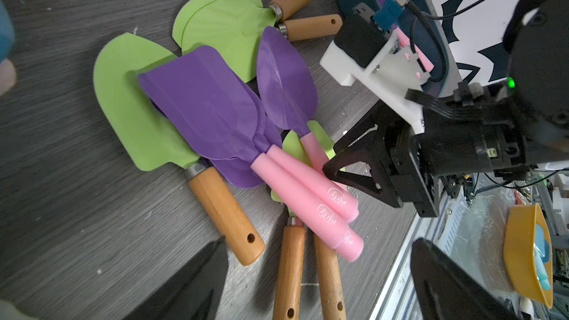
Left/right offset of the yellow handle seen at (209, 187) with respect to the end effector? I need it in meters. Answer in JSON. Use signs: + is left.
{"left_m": 0.082}

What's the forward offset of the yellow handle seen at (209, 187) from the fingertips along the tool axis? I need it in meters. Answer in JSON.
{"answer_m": 0.069}

